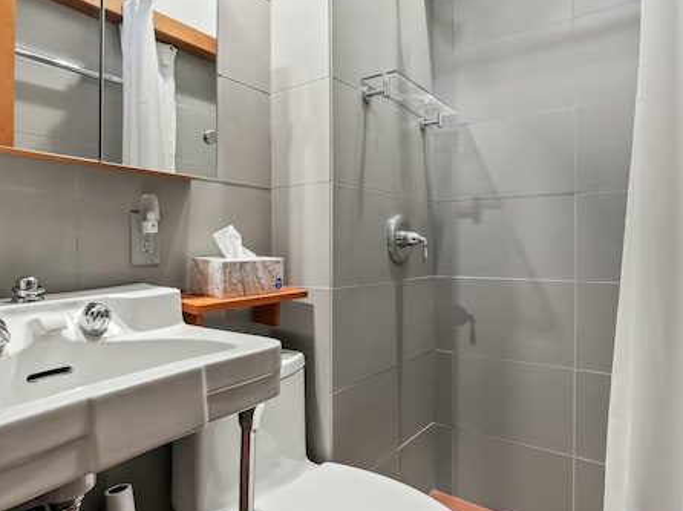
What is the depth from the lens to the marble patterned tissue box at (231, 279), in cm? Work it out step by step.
Opposite edges: (189, 277), (284, 276)
Physical size across the line of sight ≈ 24.4 cm
Size in pixels = √((284 - 189)² + (277 - 276)²) = 95 px
Focal length ≈ 460 px
Distance = focal length · physical size / size in pixels = 460 · 24.4 / 95 = 118.1 cm
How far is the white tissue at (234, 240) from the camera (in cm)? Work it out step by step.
Opposite edges: (222, 227), (245, 259)
Physical size across the line of sight ≈ 10.8 cm
Size in pixels = √((245 - 222)² + (259 - 227)²) = 39 px
Distance = focal length · physical size / size in pixels = 460 · 10.8 / 39 = 127.4 cm
